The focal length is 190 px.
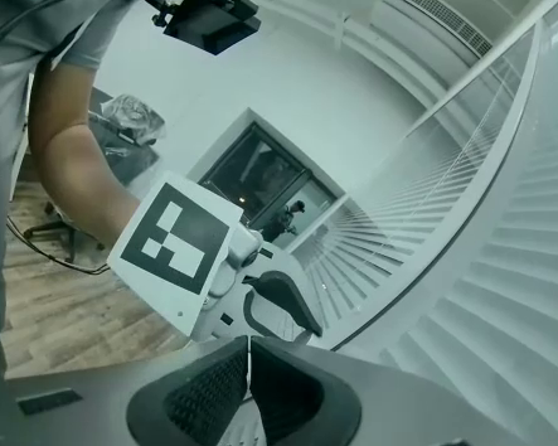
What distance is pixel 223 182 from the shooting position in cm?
207.4

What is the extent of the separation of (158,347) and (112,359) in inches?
15.10

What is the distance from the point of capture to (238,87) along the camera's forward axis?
1749 mm

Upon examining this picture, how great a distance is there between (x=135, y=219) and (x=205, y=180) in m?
2.169

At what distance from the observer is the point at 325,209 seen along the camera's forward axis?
1.988 m

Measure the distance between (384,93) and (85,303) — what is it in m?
3.104

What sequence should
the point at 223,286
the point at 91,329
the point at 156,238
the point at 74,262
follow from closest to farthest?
the point at 156,238
the point at 223,286
the point at 91,329
the point at 74,262

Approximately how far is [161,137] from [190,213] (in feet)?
4.068

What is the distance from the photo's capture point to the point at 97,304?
0.929 m

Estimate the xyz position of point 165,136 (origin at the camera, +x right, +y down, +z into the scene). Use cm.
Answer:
(-70.1, -57.4, 104.3)

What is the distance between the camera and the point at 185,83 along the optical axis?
179.2cm

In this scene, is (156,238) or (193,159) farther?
(193,159)

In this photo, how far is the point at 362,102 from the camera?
1.629 metres

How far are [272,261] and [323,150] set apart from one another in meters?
1.653

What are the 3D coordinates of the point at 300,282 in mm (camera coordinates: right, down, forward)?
(23, 61, 191)

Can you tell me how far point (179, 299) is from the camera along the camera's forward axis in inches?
4.05

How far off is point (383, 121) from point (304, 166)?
34.36 inches

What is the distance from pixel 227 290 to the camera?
0.144 metres

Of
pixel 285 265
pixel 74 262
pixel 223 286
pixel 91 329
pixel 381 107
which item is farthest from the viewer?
pixel 381 107

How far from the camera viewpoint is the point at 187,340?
1354mm

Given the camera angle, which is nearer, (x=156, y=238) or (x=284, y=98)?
(x=156, y=238)

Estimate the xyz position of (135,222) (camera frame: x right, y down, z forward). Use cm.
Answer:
(-8.4, -0.2, 9.3)

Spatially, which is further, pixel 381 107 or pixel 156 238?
pixel 381 107
